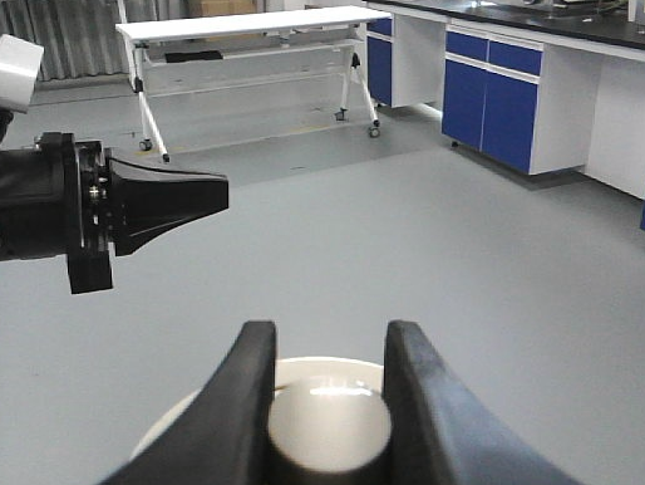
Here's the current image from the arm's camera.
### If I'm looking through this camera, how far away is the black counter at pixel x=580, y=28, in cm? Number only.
245

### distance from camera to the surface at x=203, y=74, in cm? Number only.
344

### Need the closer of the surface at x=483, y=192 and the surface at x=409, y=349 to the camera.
surface at x=409, y=349

